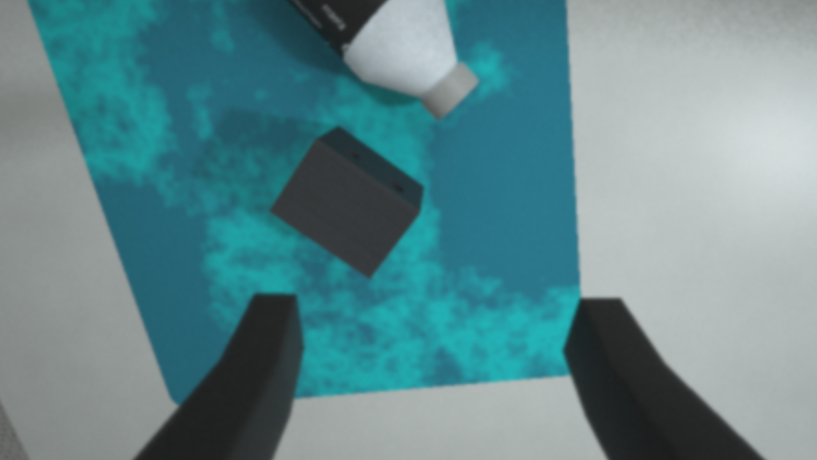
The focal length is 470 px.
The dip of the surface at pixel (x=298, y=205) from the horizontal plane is 0 deg.
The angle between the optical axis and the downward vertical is 20 deg.
